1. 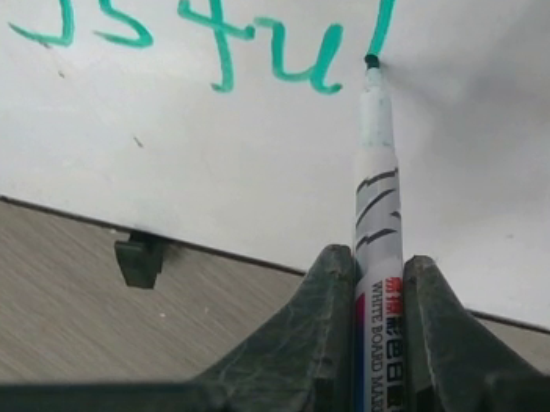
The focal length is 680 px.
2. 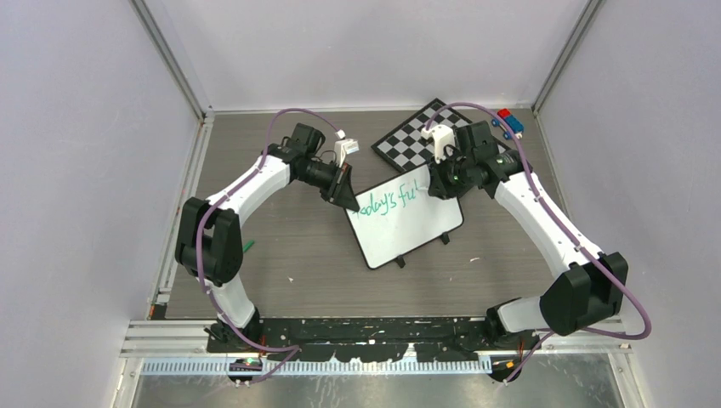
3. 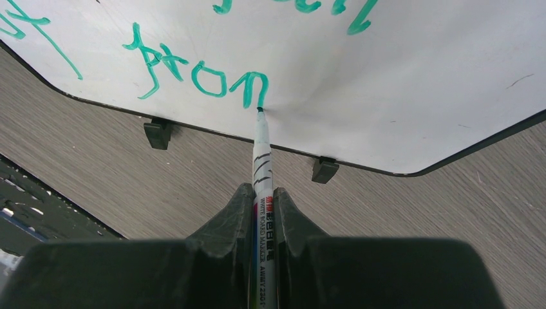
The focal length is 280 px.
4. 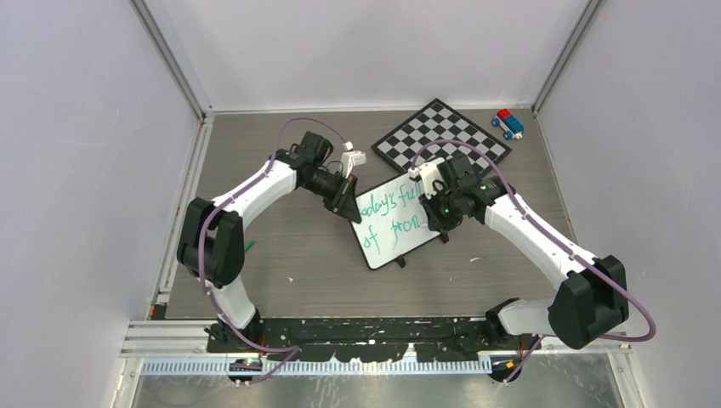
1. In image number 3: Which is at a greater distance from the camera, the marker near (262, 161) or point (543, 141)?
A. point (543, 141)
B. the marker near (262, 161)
A
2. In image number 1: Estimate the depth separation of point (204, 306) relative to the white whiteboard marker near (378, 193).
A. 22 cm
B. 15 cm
A
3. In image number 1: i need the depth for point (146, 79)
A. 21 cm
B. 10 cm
A
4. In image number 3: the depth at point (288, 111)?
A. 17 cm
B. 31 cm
A
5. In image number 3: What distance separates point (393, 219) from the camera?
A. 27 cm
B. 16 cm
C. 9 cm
A
